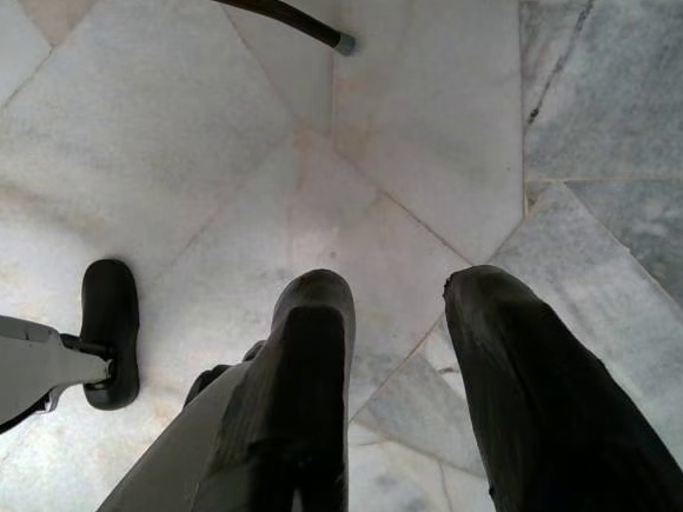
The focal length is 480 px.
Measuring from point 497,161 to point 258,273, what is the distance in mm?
359

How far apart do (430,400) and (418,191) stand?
285mm

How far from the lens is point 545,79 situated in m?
0.65

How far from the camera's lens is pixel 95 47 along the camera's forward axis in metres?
0.65

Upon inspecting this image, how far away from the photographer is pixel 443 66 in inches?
25.45

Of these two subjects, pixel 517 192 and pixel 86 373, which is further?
pixel 517 192

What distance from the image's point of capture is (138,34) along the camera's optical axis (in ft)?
2.12

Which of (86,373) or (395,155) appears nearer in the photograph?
(86,373)

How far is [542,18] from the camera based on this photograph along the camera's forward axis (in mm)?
646

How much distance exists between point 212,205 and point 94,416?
0.33 m

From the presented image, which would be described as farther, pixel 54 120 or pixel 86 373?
pixel 54 120

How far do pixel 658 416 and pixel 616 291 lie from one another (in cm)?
18.1

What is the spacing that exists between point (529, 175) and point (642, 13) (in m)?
0.27

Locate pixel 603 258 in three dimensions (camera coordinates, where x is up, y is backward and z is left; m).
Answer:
(-0.003, -0.656, -0.357)

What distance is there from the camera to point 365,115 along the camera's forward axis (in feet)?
2.13

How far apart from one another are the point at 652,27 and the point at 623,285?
13.90 inches

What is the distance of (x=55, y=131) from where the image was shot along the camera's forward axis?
651mm

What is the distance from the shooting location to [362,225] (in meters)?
0.65

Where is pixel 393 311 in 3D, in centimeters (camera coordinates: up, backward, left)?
(-7.5, -65.5, -7.2)

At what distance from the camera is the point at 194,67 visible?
0.65 m

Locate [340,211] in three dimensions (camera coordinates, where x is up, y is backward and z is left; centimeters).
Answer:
(6.1, -65.1, 0.0)
